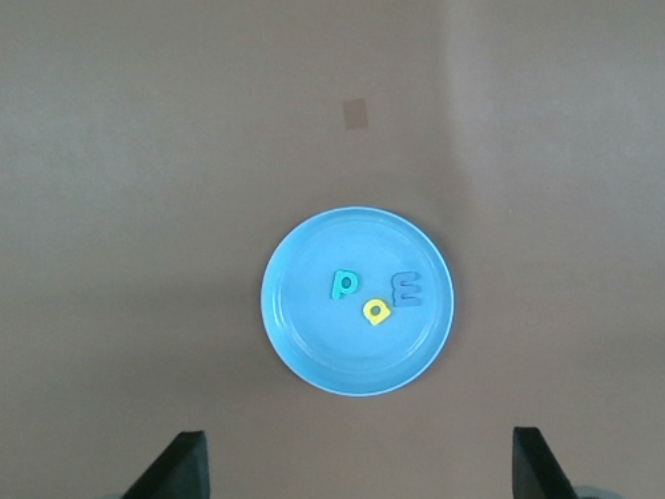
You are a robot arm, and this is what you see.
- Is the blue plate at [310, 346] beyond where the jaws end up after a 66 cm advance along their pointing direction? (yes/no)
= No.
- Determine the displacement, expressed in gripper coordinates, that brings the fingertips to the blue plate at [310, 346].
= 8.1 cm to the left / 8.1 cm down / 37.9 cm forward.
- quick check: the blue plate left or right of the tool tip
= left
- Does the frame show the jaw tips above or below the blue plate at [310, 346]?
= Below.
